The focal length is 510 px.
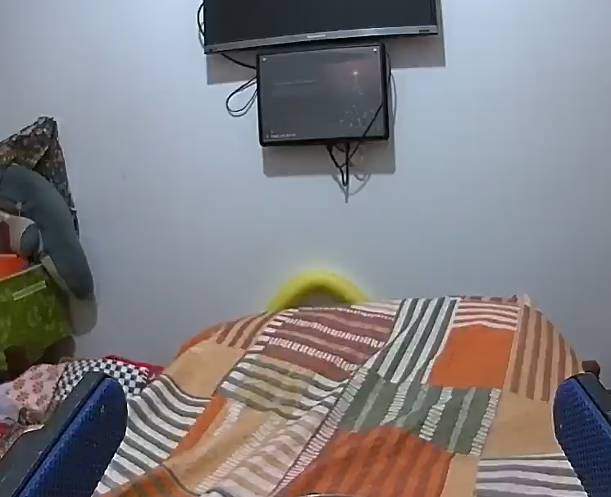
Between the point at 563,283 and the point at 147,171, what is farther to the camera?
the point at 147,171

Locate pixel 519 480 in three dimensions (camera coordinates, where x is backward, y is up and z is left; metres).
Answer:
(-0.472, -0.252, -0.227)

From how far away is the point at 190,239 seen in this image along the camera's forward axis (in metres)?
1.691

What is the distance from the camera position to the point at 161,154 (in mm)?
1656

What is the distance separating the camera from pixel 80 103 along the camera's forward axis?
1681mm

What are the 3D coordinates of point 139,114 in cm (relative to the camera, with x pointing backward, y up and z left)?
(-164.5, 45.6, 57.6)

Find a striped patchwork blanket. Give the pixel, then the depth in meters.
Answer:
[379, 401], 0.682 meters

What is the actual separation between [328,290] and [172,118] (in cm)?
76.7

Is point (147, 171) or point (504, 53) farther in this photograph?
point (147, 171)

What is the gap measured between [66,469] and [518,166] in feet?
5.066

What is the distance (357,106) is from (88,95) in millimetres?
988

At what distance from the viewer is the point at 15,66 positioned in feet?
5.625

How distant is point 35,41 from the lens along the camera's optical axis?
66.04 inches

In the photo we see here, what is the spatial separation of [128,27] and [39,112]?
1.614ft

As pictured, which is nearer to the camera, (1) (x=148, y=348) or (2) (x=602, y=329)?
(2) (x=602, y=329)

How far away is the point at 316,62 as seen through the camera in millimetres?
1423

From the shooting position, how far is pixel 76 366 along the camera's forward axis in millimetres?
1116

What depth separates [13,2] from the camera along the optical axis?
1.673 meters
